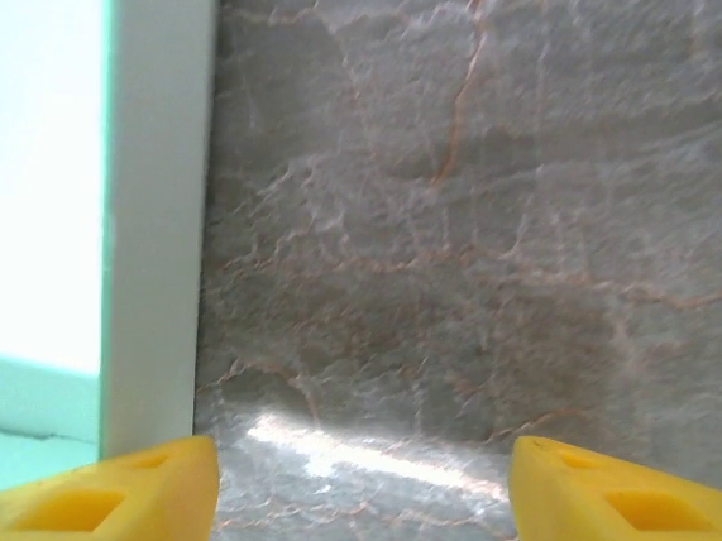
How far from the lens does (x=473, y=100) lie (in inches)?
3.83

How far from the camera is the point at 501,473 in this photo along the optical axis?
10.7 centimetres

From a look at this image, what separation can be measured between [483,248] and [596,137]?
0.03m

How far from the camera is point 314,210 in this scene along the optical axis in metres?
0.11

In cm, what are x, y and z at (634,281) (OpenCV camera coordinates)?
(5.4, 0.2, 9.6)

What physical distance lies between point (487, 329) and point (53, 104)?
0.365 ft

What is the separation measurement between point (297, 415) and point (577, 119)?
0.284 feet

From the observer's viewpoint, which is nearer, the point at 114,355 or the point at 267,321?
the point at 114,355

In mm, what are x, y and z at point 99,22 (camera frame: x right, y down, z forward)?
(-58, -55, 109)

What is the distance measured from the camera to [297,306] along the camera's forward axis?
4.36 inches

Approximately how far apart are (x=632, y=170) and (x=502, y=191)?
0.02 metres

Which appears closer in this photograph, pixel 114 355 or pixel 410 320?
pixel 114 355

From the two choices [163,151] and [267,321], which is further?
[267,321]

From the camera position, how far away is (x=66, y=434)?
0.415 ft

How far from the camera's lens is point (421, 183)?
102 millimetres

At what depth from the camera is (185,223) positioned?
0.327 ft

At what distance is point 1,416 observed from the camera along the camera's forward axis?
0.13 m

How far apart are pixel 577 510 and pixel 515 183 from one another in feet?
0.19

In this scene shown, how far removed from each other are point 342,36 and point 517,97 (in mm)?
37

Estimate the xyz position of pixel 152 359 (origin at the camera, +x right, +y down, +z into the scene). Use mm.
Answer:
(-40, 17, 95)

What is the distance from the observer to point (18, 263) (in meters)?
0.12
